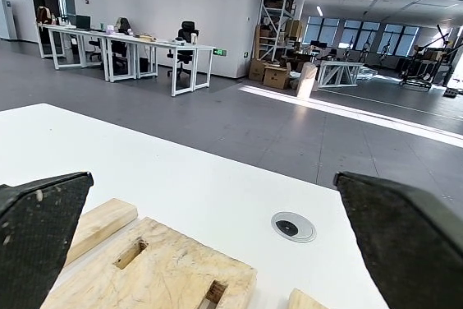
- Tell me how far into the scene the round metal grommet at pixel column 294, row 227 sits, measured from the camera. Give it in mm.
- About 331 millimeters
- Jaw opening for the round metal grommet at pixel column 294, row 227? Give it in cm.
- About 6 centimeters
